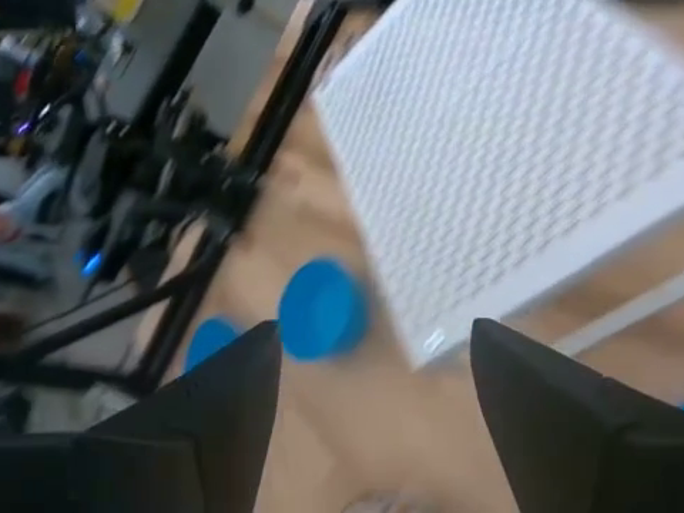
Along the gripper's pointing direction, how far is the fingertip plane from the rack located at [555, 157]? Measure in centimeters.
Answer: 18 centimetres
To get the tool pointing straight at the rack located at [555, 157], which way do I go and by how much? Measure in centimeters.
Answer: 12 centimetres right; 2 centimetres up
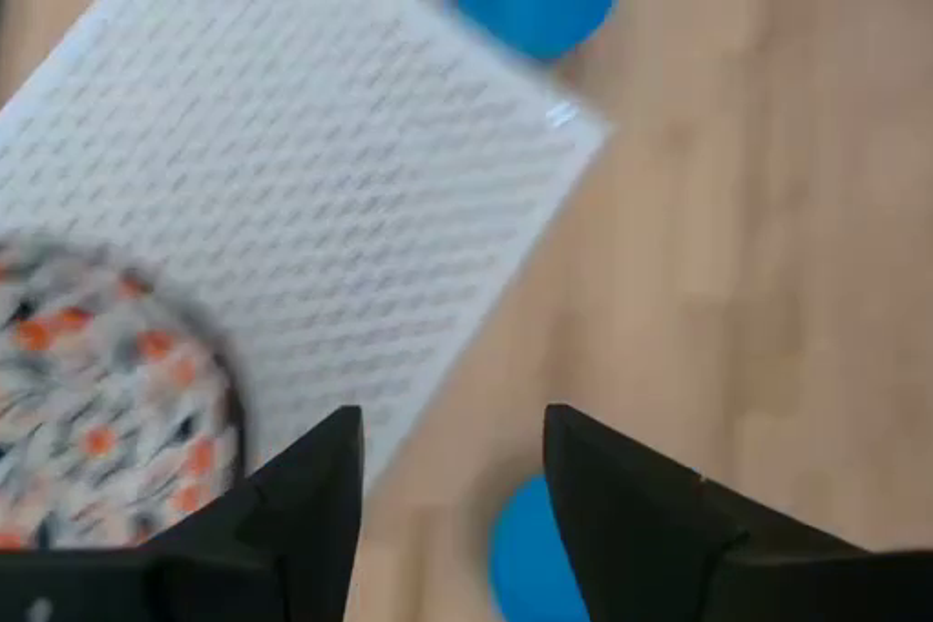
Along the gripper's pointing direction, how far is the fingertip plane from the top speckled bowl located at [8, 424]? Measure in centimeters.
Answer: 8 centimetres
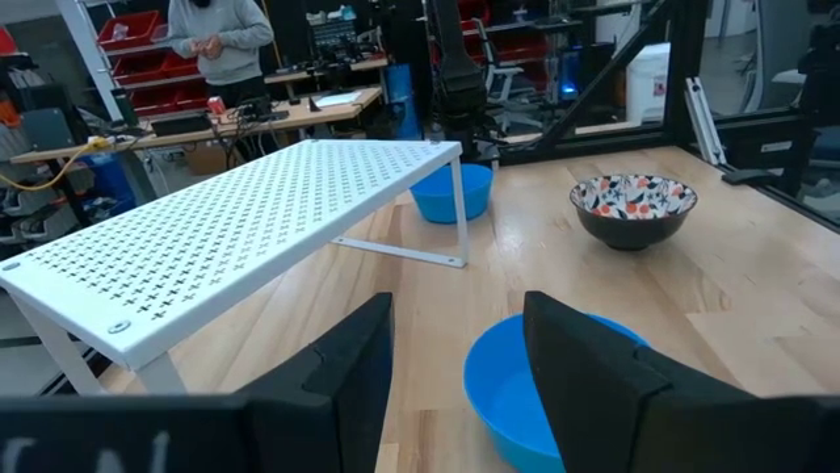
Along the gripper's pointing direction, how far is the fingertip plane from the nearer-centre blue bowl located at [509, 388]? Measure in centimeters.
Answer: 15 centimetres
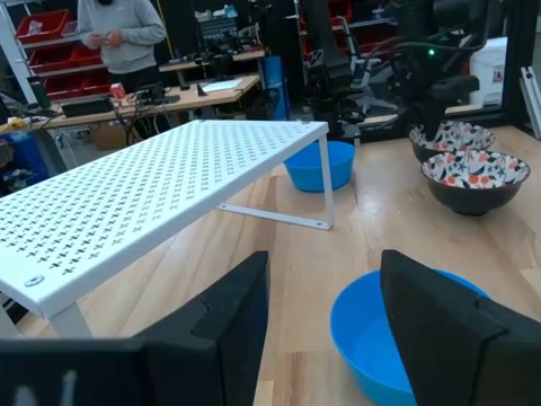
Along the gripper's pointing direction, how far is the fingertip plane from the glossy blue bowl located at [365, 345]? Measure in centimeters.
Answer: 14 centimetres
